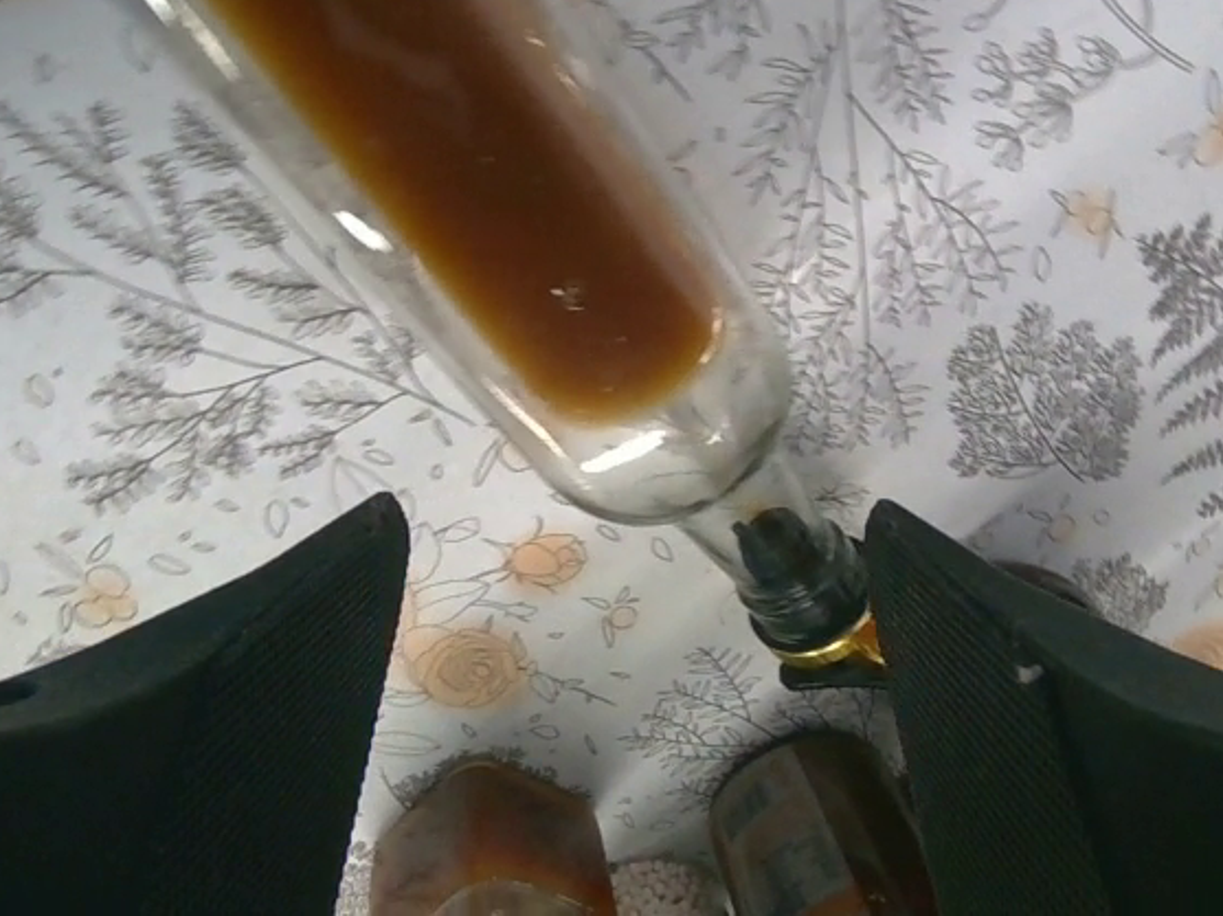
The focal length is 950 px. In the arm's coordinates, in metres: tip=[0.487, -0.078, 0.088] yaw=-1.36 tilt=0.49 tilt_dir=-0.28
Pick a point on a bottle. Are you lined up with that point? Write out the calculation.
Bottle: at (488, 851)
Going straight down, the gripper lands at: (562, 345)
Offset right in the picture ≈ -0.027 m
Offset up in the picture ≈ -0.126 m
Picture right, in the arm's axes = (cos(yaw), sin(yaw)) = (cos(-1.36), sin(-1.36)) = (0.209, -0.978)
Picture up, in the arm's axes = (-sin(yaw), cos(yaw)) = (0.978, 0.209)
Move = offset right × picture right + offset up × picture up = -0.027 × (0.209, -0.978) + (-0.126) × (0.978, 0.209) = (-0.129, 0.000) m
Target = tip + move = (0.487, -0.078) + (-0.129, 0.000) = (0.358, -0.078) m
Distance to move = √((-0.129)² + 0.000²) = 0.129 m
Lined up (within 0.02 m)? 0.129 ≥ 0.02, so no
